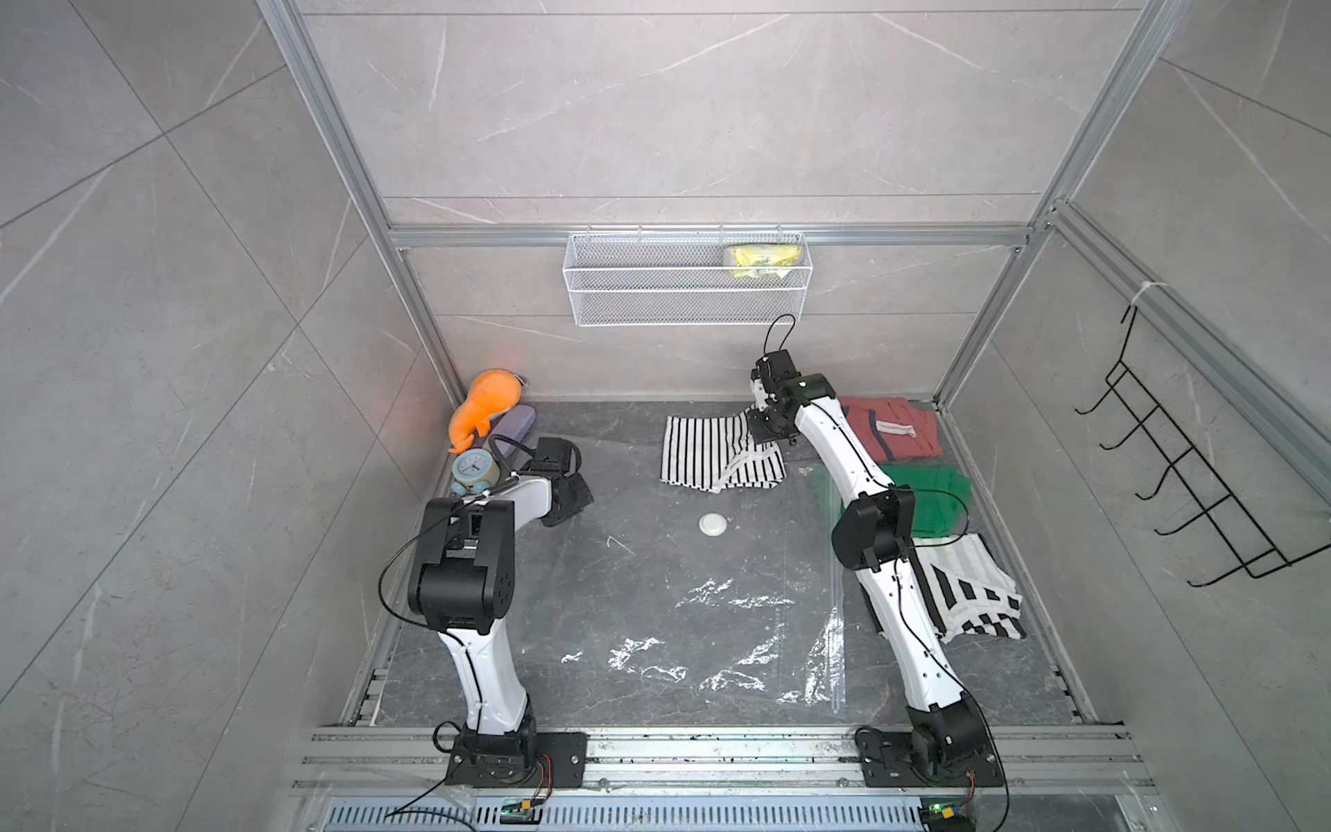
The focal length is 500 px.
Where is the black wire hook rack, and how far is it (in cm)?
(1180, 455), 68.6 cm
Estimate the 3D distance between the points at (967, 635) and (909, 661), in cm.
26.1
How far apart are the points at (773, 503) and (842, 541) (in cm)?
31.0
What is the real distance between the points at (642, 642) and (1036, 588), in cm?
75.9
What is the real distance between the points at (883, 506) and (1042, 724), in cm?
43.1
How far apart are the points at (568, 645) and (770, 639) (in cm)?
34.1
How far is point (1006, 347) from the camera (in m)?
1.065
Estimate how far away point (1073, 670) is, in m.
0.877
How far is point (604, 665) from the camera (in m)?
0.835
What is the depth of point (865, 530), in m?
0.701
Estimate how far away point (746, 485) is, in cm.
104.0
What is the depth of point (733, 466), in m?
1.057
